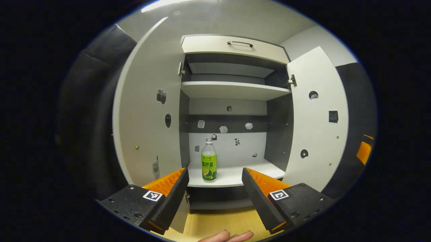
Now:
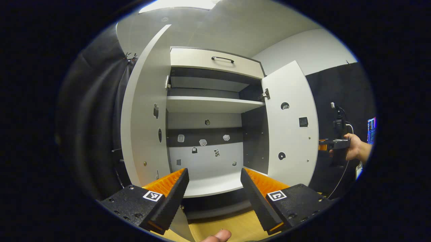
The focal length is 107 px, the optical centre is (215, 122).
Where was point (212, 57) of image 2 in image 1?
[228, 42]
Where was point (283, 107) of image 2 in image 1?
[311, 97]
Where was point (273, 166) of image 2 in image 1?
[293, 164]
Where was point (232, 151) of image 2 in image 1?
[253, 141]
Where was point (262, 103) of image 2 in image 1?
[288, 90]
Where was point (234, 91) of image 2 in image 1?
[259, 77]
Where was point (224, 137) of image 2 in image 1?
[246, 125]
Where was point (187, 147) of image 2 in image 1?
[206, 133]
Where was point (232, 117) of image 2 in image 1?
[256, 104]
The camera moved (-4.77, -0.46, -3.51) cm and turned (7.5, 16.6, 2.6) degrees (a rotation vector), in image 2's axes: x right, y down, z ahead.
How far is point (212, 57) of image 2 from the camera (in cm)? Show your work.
Same point in image 1: (228, 42)
Lens distortion: too large to triangulate
Depth by eye ≈ 40.8 cm
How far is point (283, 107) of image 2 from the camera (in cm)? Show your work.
Same point in image 1: (311, 97)
Lens distortion: too large to triangulate
Depth by eye ≈ 40.0 cm
